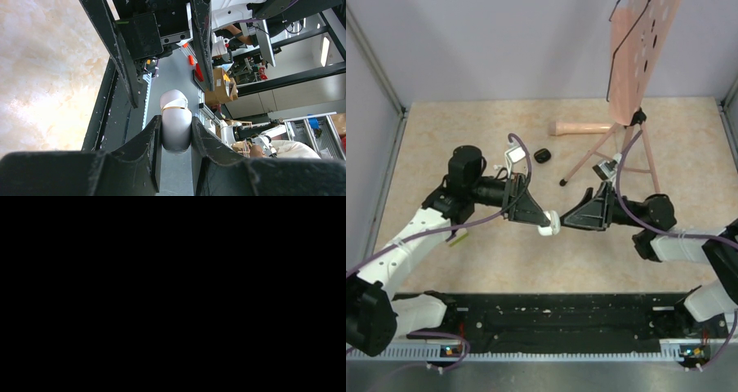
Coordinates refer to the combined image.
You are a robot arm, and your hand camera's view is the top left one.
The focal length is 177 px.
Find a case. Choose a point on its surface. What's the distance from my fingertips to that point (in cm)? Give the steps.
Where the fingertips would meet: pixel (175, 121), depth ≈ 14.9 cm
Case: pixel (175, 123), depth ≈ 12.1 cm
Forward = object depth - fingertip depth = 12.1 - 14.9 = -2.8 cm
Right of the fingertips ≈ 0.0 cm
Down from the fingertips ≈ -0.2 cm
Distance = √(forward² + right² + down²) = √((-2.8)² + 0.0² + (-0.2)²) = 2.8 cm
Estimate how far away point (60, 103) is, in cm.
32.2
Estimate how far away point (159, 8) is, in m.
0.179
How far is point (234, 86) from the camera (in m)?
3.678
